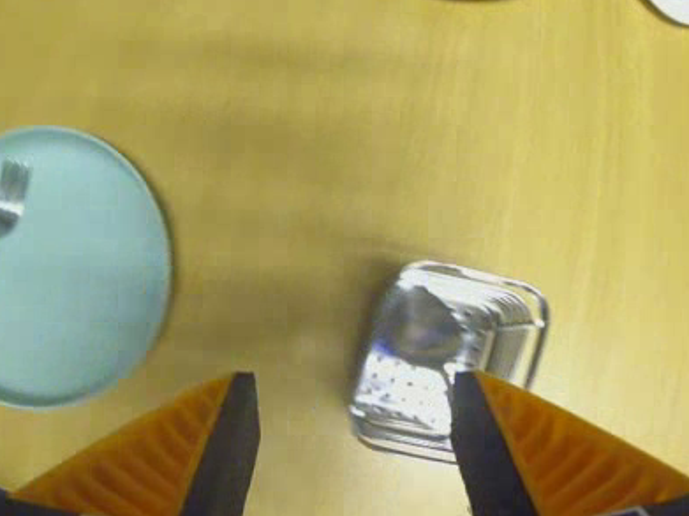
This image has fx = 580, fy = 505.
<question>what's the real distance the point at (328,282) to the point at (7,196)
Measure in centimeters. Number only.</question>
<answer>23.2</answer>
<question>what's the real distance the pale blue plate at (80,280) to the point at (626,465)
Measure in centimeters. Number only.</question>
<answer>33.7</answer>
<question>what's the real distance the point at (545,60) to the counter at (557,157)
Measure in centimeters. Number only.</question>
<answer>8.7</answer>
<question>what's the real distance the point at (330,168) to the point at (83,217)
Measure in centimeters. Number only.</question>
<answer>16.8</answer>
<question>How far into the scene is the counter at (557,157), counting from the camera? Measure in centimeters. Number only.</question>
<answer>36.0</answer>
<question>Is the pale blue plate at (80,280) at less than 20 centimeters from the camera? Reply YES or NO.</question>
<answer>NO</answer>
